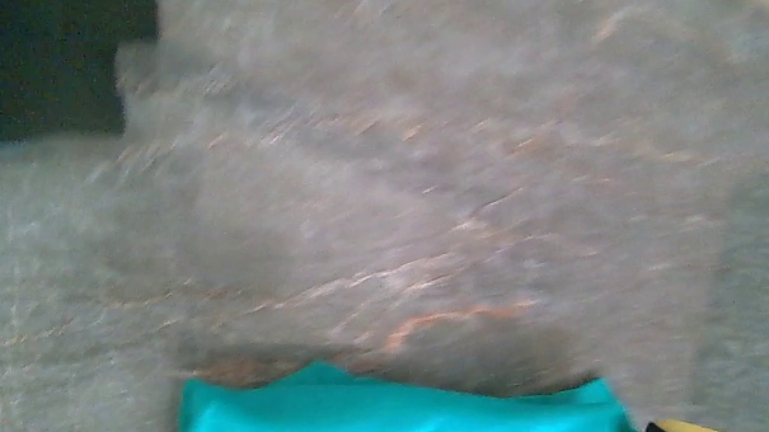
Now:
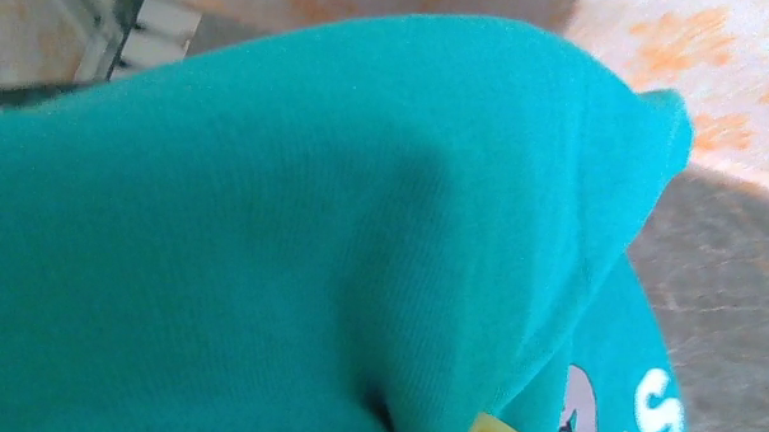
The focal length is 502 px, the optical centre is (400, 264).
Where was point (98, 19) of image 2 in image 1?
out of view
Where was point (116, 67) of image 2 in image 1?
out of view
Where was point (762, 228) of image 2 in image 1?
out of view
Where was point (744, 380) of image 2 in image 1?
[470, 60]
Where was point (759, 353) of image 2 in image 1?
[501, 28]
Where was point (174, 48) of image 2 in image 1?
out of view
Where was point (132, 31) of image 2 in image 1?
out of view
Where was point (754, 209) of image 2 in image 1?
out of view
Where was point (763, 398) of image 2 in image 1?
[490, 93]
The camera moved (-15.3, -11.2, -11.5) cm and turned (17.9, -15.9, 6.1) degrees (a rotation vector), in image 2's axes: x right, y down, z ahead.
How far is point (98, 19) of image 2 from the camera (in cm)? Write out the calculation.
In image 1: out of view, so can't triangulate
Estimated depth ≈ 34.2 cm
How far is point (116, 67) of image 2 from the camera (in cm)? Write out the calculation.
In image 1: out of view, so can't triangulate
Estimated depth ≈ 34.0 cm
